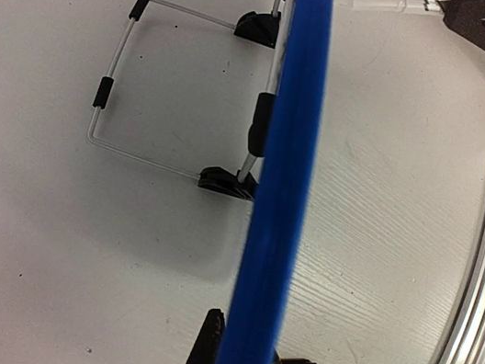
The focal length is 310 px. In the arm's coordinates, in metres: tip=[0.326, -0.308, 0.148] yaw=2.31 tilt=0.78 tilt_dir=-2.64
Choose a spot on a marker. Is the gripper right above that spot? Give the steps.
Marker: pixel (404, 0)
Spot straight below the gripper: (195, 281)
Offset right in the image ≈ 0.052 m
Offset up in the image ≈ 0.105 m
Image right, in the arm's axes = (cos(yaw), sin(yaw)) = (cos(2.31), sin(2.31)) = (-0.674, 0.739)
Image up, in the arm's axes = (-sin(yaw), cos(yaw)) = (-0.739, -0.674)
Move = offset right × image right + offset up × image up = 0.052 × (-0.674, 0.739) + 0.105 × (-0.739, -0.674) = (-0.113, -0.032) m
Goal = tip + move = (0.326, -0.308) + (-0.113, -0.032) = (0.213, -0.340) m
Length of the move = √((-0.113)² + (-0.032)²) = 0.117 m
Lined up (within 0.02 m)? 0.117 ≥ 0.02, so no
